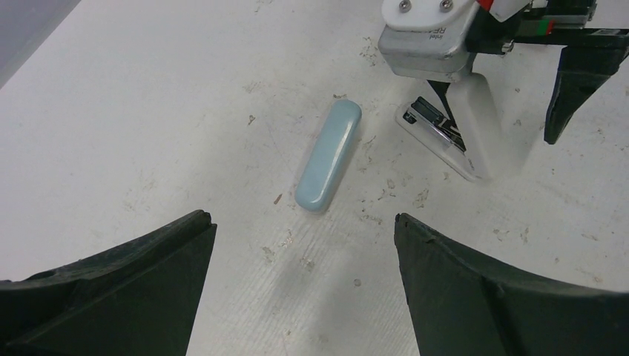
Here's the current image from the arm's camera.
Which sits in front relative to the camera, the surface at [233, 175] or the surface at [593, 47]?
the surface at [593, 47]
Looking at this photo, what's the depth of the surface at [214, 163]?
Maybe 0.335 m.
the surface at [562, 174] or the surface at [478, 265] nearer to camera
The surface at [478, 265] is nearer the lens.
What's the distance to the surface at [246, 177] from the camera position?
About 0.329 m.
